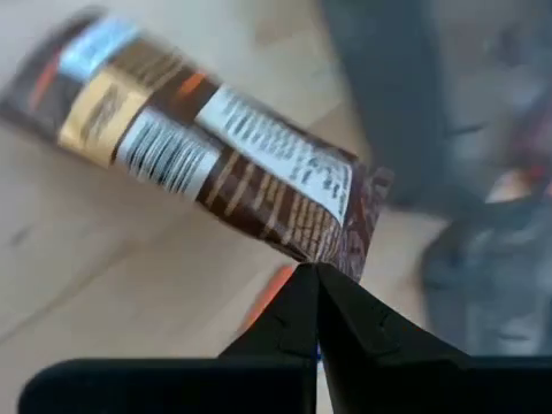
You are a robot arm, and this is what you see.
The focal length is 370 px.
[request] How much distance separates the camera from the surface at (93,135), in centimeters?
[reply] about 10.2 centimeters
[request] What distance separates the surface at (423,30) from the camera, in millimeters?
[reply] about 273 millimeters
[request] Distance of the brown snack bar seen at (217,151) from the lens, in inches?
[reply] about 4.2 inches
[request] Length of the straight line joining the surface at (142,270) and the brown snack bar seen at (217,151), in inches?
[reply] about 2.5 inches
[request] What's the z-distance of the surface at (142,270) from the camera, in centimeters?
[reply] about 14.2 centimeters
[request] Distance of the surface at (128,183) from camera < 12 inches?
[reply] yes
